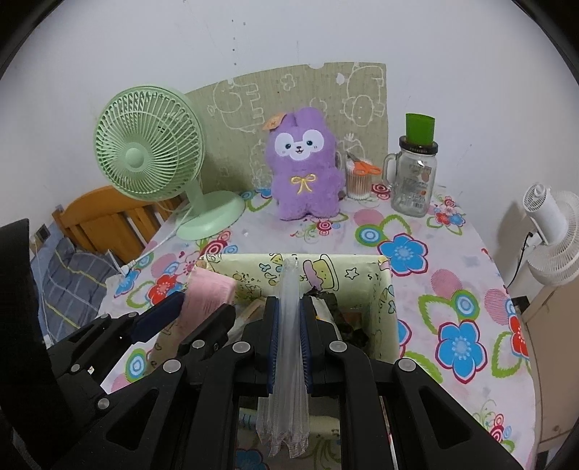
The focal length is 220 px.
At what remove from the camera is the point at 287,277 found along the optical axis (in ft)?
0.43

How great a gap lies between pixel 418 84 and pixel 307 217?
0.38m

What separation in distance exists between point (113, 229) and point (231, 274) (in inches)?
30.78

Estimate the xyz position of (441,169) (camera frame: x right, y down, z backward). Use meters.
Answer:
(0.374, -0.192, -0.425)

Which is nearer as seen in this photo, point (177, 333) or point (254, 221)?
point (177, 333)

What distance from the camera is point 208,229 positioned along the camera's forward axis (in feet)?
1.41

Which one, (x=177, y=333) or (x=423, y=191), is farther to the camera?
(x=423, y=191)

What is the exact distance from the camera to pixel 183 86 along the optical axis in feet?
1.22

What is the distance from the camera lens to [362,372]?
63 mm

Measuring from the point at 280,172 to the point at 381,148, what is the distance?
23.9cm

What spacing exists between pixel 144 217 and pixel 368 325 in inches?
28.20

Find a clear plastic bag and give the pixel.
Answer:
[288, 380]

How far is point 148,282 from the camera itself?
36.2 cm

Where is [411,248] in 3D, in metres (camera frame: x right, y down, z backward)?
(0.199, 0.002, -0.319)

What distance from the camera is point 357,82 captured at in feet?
1.11

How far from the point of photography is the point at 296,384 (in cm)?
8.7

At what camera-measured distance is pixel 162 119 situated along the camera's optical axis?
0.24 metres

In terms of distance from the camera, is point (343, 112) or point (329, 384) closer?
point (329, 384)
